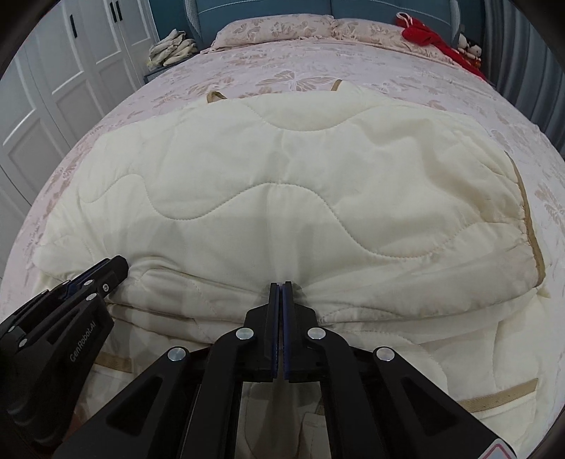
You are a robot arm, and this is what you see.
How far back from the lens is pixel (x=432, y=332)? Maybe 86 mm.
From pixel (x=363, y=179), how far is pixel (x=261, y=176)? Approximately 54 mm.
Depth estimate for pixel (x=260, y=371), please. Looks like 61 mm.
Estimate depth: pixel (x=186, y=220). 117 mm or so.
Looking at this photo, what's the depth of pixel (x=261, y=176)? 115 mm or so.
